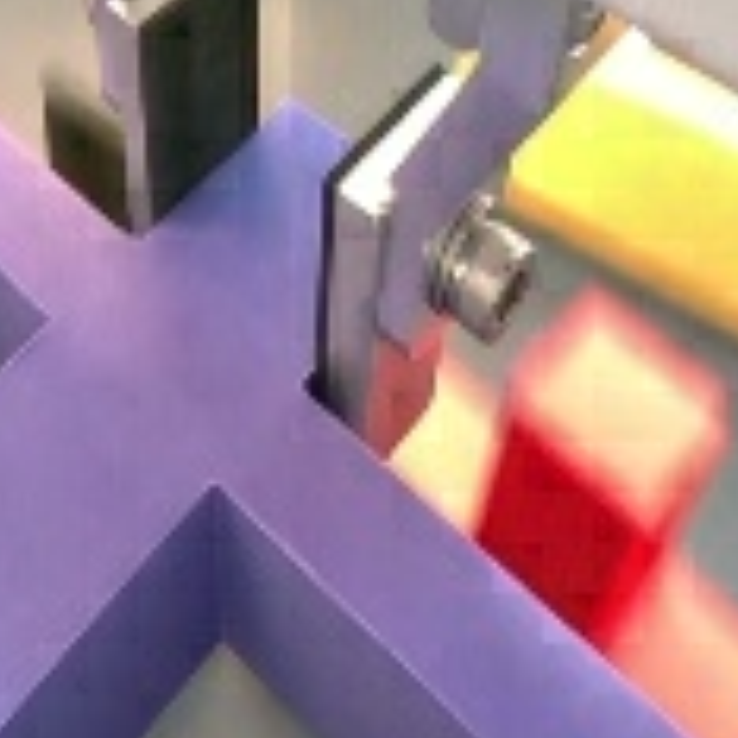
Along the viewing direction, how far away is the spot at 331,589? The spot at 331,589 sits 0.118 meters from the camera.
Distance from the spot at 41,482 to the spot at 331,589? The 3D distance between the spot at 331,589 and the spot at 41,482 comes to 0.038 meters.
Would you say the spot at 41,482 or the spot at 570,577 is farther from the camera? Comparing how far the spot at 41,482 and the spot at 570,577 are from the camera, the farther is the spot at 570,577.
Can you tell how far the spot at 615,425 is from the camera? The depth of the spot at 615,425 is 0.189 meters.
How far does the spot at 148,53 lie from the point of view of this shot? Along the camera's viewing axis, the spot at 148,53 is 0.133 meters out.
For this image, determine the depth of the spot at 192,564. From the look of it, the spot at 192,564 is 0.127 meters from the camera.
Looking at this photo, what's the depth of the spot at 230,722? From where the picture was taken, the spot at 230,722 is about 0.253 meters away.
